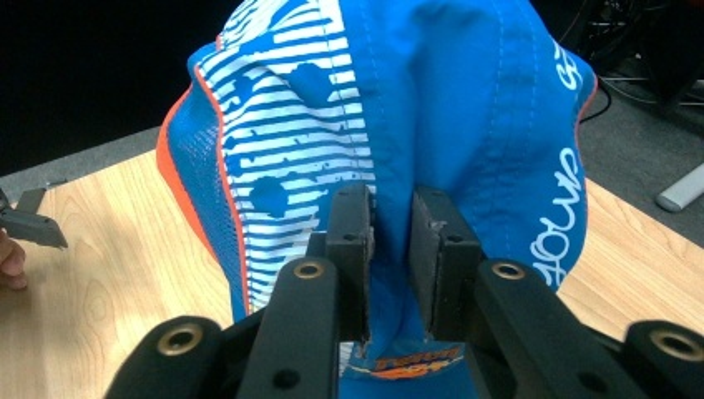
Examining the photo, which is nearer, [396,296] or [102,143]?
[396,296]

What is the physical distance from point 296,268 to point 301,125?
1.89 inches

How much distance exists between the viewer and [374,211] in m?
0.112

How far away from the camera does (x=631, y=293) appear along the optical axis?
306 mm

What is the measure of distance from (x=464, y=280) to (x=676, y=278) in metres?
0.355

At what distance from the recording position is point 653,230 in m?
0.349

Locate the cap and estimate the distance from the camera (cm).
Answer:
[399,125], 10.3 cm

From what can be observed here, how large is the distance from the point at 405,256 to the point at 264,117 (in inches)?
2.36

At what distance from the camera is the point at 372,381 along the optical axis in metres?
0.144

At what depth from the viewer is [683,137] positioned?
1353 mm

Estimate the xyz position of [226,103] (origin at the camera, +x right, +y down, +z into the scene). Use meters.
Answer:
(-0.038, -0.029, 0.110)

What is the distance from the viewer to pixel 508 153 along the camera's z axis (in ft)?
0.376

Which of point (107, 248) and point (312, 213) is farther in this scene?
point (107, 248)

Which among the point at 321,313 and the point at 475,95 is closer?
the point at 321,313

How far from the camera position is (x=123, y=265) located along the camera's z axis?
1.095 ft

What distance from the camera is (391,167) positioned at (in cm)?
10.8

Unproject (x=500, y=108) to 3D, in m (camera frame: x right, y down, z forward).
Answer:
(0.045, -0.027, 0.109)

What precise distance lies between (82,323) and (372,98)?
0.328 meters
